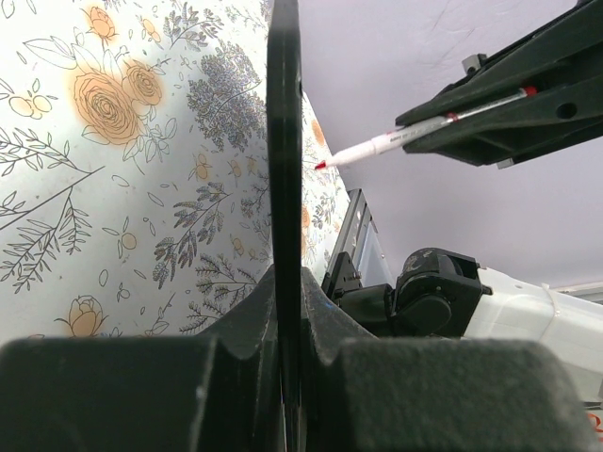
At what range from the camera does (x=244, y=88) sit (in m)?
0.363

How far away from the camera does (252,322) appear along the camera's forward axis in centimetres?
8.9

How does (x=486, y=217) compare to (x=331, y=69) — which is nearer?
(x=331, y=69)

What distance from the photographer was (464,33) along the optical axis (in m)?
0.492

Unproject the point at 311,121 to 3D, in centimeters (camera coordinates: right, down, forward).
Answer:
(2.5, -15.2, 52.4)

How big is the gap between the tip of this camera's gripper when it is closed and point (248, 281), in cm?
14.1

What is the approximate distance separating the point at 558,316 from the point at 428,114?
23.9 cm

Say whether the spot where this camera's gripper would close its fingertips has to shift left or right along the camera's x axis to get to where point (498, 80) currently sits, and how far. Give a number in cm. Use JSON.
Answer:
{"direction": "right", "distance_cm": 11.0}

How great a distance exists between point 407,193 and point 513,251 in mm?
222

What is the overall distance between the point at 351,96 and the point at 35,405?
1.948 ft

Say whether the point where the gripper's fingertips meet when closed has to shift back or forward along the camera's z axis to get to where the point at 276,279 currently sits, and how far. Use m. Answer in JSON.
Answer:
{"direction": "back", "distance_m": 0.071}

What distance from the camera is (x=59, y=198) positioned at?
16.7 cm

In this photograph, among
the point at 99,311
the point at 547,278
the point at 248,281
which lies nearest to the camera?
the point at 99,311

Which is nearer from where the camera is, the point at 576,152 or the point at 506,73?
the point at 506,73

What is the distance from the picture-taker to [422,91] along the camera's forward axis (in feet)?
1.780

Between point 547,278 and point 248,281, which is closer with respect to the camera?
point 248,281

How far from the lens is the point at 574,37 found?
0.604 feet

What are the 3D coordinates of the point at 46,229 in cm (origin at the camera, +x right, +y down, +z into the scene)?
(-10.7, 0.0, 15.8)

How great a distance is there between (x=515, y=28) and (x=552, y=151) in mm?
350

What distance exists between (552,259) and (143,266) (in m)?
0.703

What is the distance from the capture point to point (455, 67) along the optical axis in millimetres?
515

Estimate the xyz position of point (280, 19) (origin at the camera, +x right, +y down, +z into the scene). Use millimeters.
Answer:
(-3, -40, 70)

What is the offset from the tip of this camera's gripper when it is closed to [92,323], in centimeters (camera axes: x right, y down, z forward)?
(-9.0, 2.5, 1.7)

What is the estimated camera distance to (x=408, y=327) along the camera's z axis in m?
0.352

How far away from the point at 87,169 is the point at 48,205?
3.0 centimetres

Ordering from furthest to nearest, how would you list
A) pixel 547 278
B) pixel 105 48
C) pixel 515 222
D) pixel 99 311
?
pixel 547 278, pixel 515 222, pixel 105 48, pixel 99 311

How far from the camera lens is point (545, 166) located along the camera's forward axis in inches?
22.08
